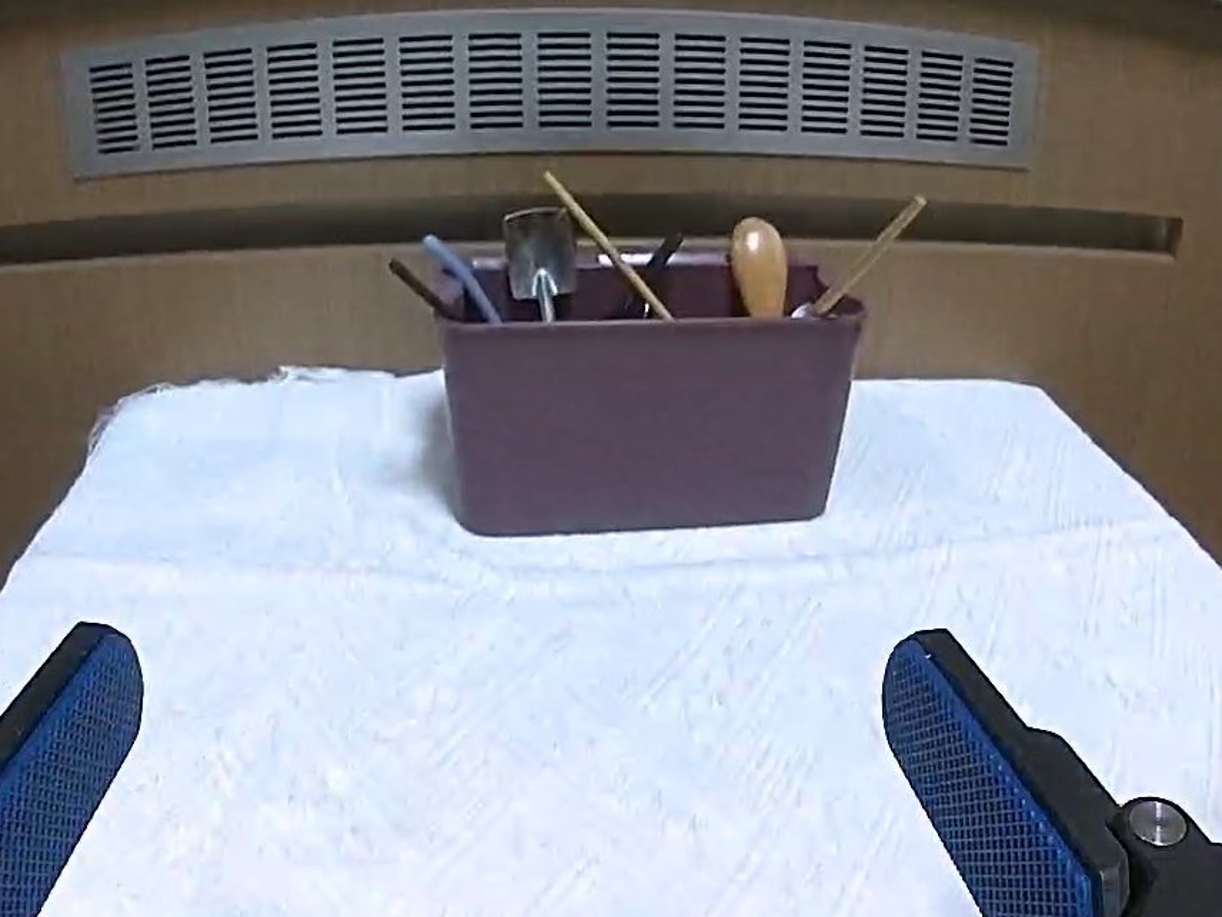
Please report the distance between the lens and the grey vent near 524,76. 46.3 cm.
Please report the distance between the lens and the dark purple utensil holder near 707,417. 37.4 cm.
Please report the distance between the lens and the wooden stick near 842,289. 39.3 cm.
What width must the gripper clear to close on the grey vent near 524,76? 7.8 cm.
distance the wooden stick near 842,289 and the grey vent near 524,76 20.5 cm.
